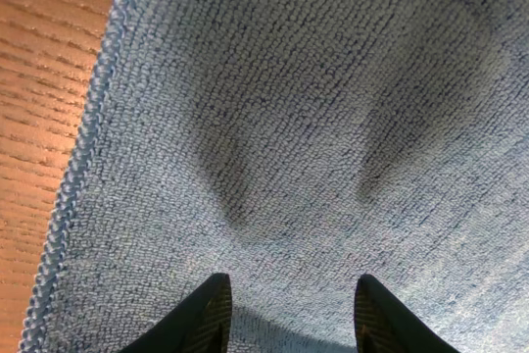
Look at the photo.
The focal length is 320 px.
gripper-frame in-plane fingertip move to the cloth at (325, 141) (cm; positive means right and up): (1.2, 3.8)
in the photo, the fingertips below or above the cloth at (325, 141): below
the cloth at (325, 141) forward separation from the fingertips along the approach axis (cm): 2.4
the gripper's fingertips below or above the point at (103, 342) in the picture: above
